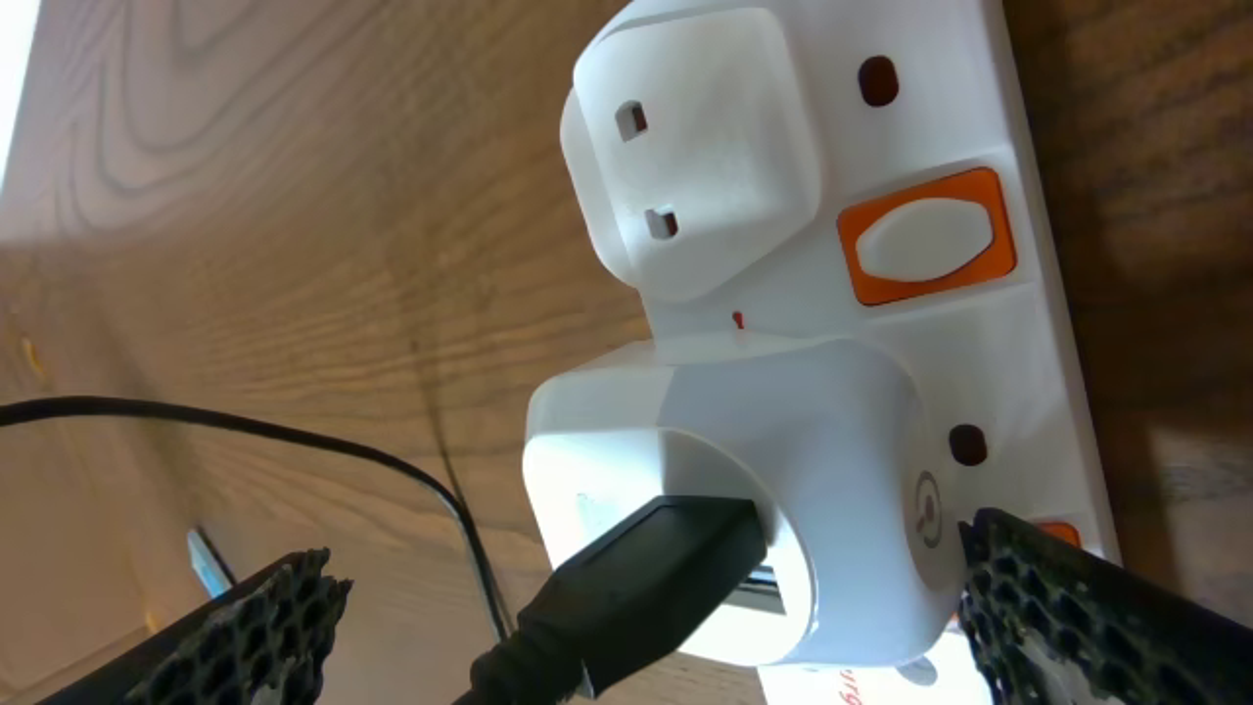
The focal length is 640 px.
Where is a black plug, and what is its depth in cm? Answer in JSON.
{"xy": [647, 576], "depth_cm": 6.6}
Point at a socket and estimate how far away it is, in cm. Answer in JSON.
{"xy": [989, 118], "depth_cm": 8.4}
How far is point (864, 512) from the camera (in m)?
0.074
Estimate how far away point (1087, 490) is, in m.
0.092
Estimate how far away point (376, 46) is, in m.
0.191
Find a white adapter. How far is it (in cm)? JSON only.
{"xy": [786, 470], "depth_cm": 7.6}
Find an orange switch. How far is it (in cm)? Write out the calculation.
Location: (923, 239)
Opposite edges: (913, 187), (941, 291)
Size in the image = sqrt((941 - 913)^2 + (291 - 187)^2) = 108 px
Actual size: about 1.5 cm
Depth = focal length * actual size / size in the image = 640 * 1.5 / 108 = 8.9 cm
